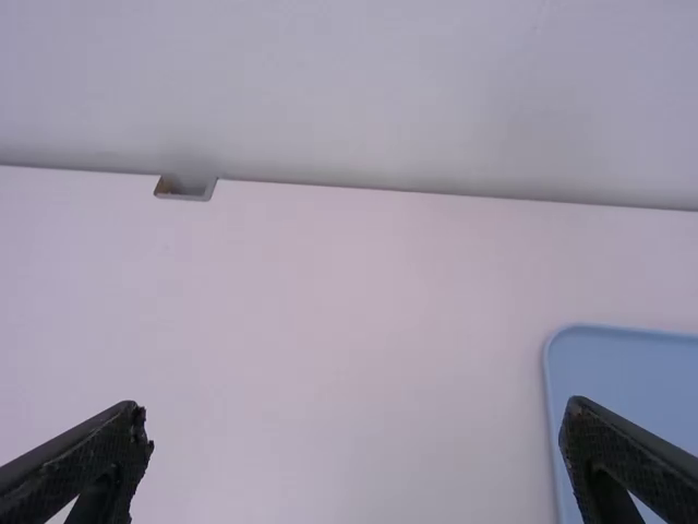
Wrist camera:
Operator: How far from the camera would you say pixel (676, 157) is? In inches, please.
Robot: 15.6
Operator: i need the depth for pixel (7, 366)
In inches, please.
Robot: 14.2
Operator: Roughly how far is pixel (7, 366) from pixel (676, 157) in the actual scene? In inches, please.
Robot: 24.7
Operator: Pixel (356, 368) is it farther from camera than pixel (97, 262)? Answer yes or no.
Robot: No
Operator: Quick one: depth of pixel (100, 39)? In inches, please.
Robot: 14.7
